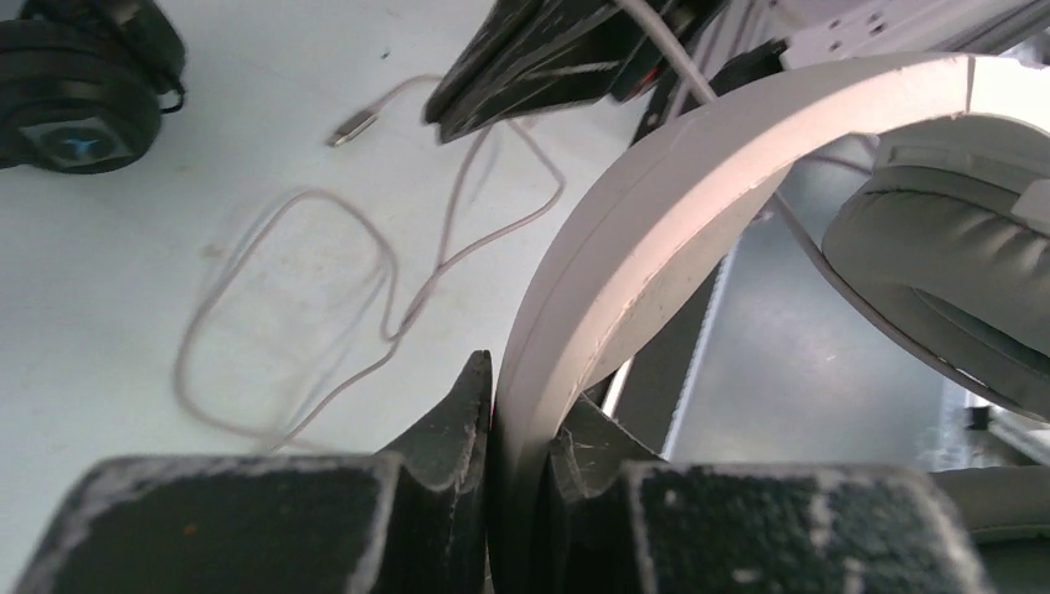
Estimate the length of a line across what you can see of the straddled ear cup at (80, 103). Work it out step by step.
Real span: about 9.0 cm
Endpoints: (80, 34), (80, 172)
Span in pixels = 172 - 34 = 138 px
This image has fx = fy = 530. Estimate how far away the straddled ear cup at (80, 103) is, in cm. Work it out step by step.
Depth = focal length * real span / span in pixels = 530 * 9.0 / 138 = 34.6 cm
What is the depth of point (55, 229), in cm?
36.9
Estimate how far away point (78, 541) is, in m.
0.031
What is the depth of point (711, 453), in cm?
51.1
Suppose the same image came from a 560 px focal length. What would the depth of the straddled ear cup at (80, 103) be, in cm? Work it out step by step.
Depth = focal length * real span / span in pixels = 560 * 9.0 / 138 = 36.5 cm
